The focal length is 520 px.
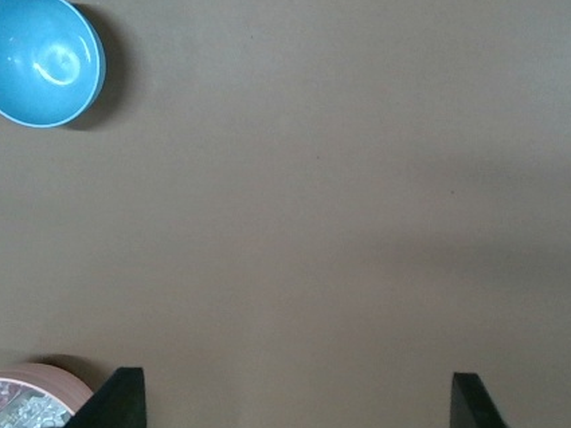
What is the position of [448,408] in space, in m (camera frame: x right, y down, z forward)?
(0.202, 0.242, 0.633)

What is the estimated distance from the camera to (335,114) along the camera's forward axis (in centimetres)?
57.1

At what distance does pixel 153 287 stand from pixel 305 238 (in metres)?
0.193

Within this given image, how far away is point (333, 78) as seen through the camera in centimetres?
56.2

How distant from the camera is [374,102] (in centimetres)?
56.3

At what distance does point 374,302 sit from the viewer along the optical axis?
2.014 ft

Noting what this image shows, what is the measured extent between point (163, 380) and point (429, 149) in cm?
43.0

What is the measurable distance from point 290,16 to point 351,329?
0.364 m

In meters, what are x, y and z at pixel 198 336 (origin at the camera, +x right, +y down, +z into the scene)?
(-0.105, 0.149, 0.648)

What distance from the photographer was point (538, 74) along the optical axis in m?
0.536

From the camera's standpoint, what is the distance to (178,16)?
0.567 meters

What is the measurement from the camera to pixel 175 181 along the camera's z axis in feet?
1.997

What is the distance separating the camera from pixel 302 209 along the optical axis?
59.9 centimetres

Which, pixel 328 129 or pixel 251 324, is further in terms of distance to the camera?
pixel 251 324

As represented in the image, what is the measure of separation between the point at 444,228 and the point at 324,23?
0.264m

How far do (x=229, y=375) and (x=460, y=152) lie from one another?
38.7cm

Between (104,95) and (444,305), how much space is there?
457mm

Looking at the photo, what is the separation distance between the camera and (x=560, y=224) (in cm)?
56.8

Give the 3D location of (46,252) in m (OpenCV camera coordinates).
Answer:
(-0.283, 0.046, 0.646)

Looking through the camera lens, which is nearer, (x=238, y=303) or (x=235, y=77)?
(x=235, y=77)
